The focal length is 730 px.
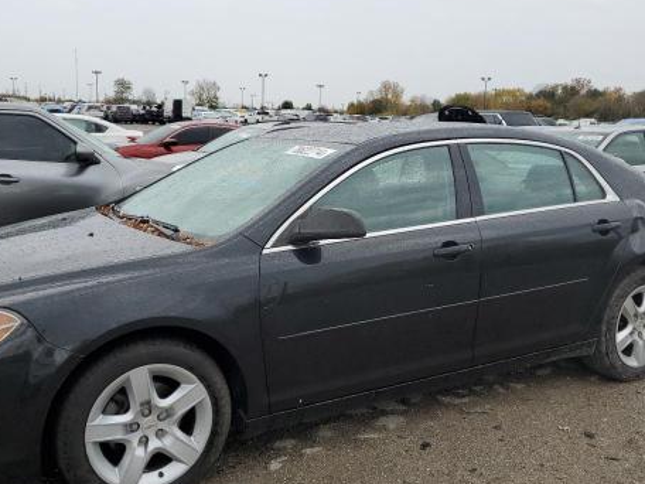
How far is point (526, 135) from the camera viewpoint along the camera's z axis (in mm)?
4169

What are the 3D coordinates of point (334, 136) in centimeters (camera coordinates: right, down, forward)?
(6, -55, 383)

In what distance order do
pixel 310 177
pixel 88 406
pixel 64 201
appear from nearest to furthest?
pixel 88 406
pixel 310 177
pixel 64 201

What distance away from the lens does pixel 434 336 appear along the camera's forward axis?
11.7ft

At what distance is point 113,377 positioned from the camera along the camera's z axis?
2.76 metres

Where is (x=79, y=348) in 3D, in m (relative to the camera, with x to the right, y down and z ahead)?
(-0.91, 0.40, 2.68)

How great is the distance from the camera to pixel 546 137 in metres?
4.23

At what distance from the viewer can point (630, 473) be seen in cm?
333

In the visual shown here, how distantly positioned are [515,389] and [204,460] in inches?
80.5

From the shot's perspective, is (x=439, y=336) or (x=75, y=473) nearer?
(x=75, y=473)

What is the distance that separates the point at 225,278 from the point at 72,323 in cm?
65

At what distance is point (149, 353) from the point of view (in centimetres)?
283

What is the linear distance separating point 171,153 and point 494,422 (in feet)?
29.9

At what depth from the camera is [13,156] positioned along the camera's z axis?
6226 mm

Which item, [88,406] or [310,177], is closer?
[88,406]

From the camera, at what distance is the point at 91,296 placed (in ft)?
9.07

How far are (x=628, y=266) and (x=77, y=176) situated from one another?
178 inches

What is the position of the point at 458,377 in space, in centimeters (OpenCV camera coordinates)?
(69, 69, 374)

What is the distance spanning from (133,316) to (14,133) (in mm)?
4210

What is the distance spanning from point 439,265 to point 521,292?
0.57 metres

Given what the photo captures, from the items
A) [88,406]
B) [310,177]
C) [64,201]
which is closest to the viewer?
[88,406]

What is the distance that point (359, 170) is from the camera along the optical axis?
11.5ft
